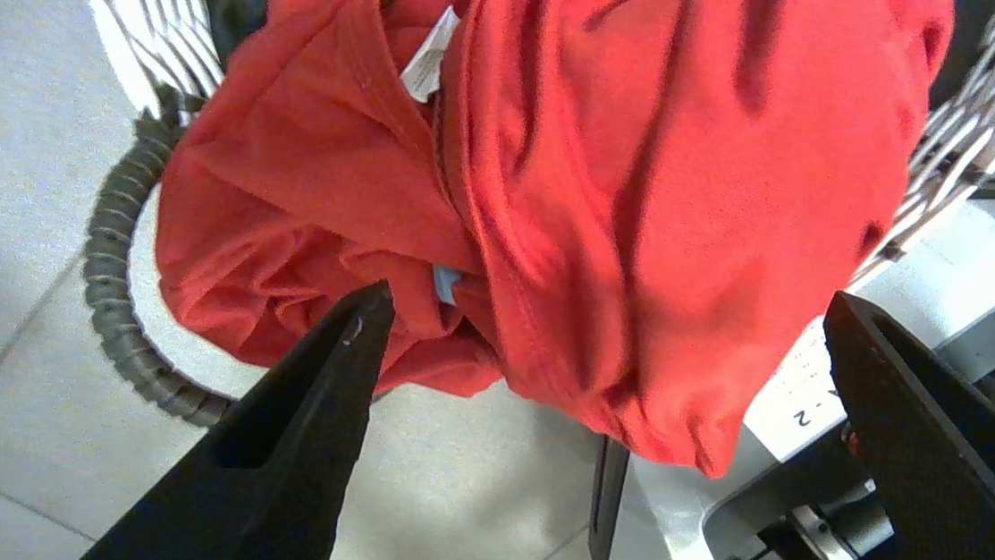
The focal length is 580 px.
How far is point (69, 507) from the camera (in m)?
0.664
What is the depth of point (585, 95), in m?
0.151
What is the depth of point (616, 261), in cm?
16.8
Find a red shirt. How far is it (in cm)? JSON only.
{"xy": [612, 197], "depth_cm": 16.3}
